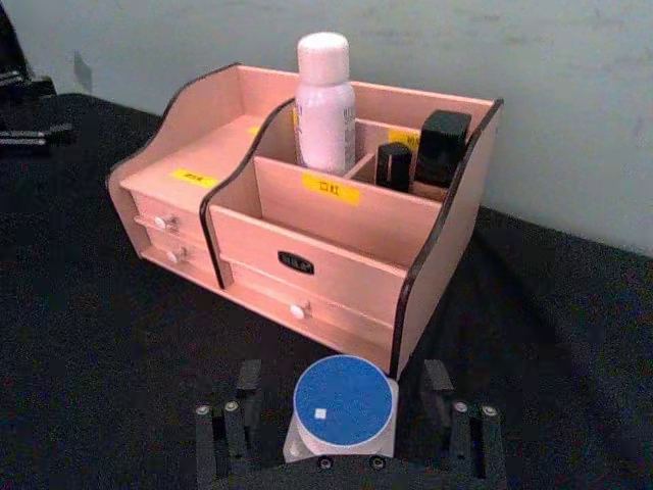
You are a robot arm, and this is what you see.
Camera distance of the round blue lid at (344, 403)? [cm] 20 cm.
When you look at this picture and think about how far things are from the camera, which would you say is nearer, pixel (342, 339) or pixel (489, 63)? Pixel (342, 339).
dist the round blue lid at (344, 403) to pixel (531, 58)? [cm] 33 cm.
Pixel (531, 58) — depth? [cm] 35 cm.
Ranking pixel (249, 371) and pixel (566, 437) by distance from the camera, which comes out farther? Pixel (566, 437).
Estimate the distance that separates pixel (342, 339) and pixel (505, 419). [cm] 12 cm.
